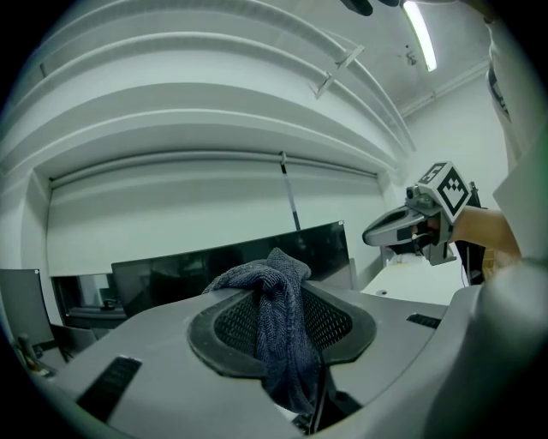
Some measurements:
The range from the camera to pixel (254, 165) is eight hundred twenty-seven millimetres.
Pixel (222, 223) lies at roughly six hundred fifty-five millimetres from the camera.
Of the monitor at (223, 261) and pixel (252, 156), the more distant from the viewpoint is pixel (252, 156).
